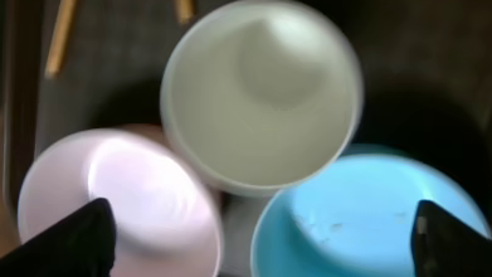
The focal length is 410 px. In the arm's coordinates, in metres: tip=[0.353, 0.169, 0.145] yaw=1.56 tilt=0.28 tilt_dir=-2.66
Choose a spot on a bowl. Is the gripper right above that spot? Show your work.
Bowl: pixel (263, 81)
Going straight down, the gripper lands at: (292, 102)
Error right in the image ≈ -0.018 m
Error up in the image ≈ 0.011 m
Image right, in the arm's axes = (cos(yaw), sin(yaw)) = (cos(1.56), sin(1.56)) = (0.011, 1.000)
Image up, in the arm's axes = (-sin(yaw), cos(yaw)) = (-1.000, 0.011)
Move = error right × image right + error up × image up = -0.018 × (0.011, 1.000) + 0.011 × (-1.000, 0.011) = (-0.011, -0.018) m
Goal = tip + move = (0.353, 0.169) + (-0.011, -0.018) = (0.342, 0.151) m
Length of the move = √((-0.011)² + (-0.018)²) = 0.021 m
Lined up (within 0.02 m)? 0.021 ≥ 0.02, so no
